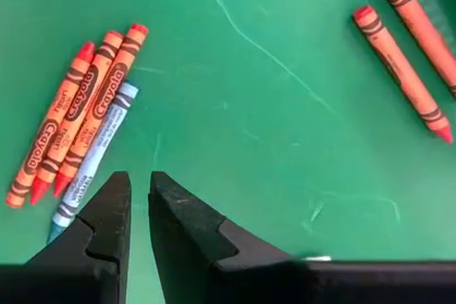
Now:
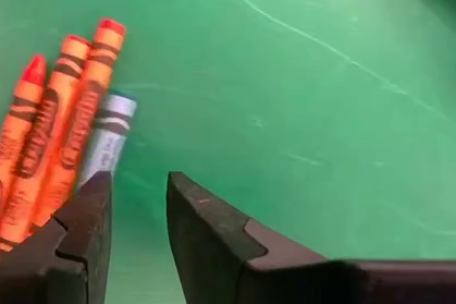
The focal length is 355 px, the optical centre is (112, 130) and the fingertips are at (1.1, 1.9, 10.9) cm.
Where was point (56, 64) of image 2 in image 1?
[99, 49]
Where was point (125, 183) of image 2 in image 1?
[132, 131]
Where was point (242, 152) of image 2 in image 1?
[209, 123]
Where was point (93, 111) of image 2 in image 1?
[118, 84]
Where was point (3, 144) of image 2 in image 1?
[63, 99]
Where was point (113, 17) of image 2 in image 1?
[141, 22]
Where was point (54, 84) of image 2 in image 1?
[97, 62]
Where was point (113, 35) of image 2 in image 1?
[139, 34]
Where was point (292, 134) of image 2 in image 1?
[243, 117]
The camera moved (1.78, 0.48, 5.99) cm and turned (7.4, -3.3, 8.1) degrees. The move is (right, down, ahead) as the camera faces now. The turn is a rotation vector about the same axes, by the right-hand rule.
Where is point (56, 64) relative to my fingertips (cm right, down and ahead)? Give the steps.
In image 1: (99, 49)
Lens distortion: small
Corrected for the turn = (99, 49) rotated by (-7.4, 3.3, -8.1) degrees = (112, 97)
Parallax in x = 112 − 56 = 56 px
Pixels from centre = 112 − 112 = 0 px
Depth = (focal length × move right − pixels from centre × move ahead) ÷ parallax = (355 × 1.78 − 0 × 5.99) ÷ 56 = (631.9 − 0) ÷ 56 = 631.9 ÷ 56 = 11.3 cm
Right of the camera = (x − centre x) × depth ÷ focal length = (56 − 112) × 11.3 ÷ 355 = -1.8 cm
Down from the camera = (y − centre y) × depth ÷ focal length = (64 − 130) × 11.3 ÷ 355 = -2.1 cm
From the fingertips = (right, down, depth) − fingertips = (-1.8, -2.1, 11.3) − (1.1, 1.9, 10.9) = (-2.9, -4.0, 0.4) cm
Between the fingers? no
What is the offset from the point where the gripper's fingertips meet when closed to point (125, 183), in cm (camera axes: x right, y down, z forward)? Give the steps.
In image 1: (132, 131)
Lens distortion: small
Corrected for the turn = (132, 131) rotated by (-7.4, 3.3, -8.1) degrees = (156, 173)
Parallax in x = 156 − 125 = 31 px
Pixels from centre = 156 − 112 = 44 px
Depth = (focal length × move right − pixels from centre × move ahead) ÷ parallax = (355 × 1.78 − 44 × 5.99) ÷ 31 = (631.9 − 263.56) ÷ 31 = 368.34 ÷ 31 = 11.9 cm
Right of the camera = (x − centre x) × depth ÷ focal length = (125 − 112) × 11.9 ÷ 355 = 0.4 cm
Down from the camera = (y − centre y) × depth ÷ focal length = (183 − 130) × 11.9 ÷ 355 = 1.8 cm
From the fingertips = (right, down, depth) − fingertips = (0.4, 1.8, 11.9) − (1.1, 1.9, 10.9) = (-0.7, -0.1, 1.0) cm
Between the fingers? maybe
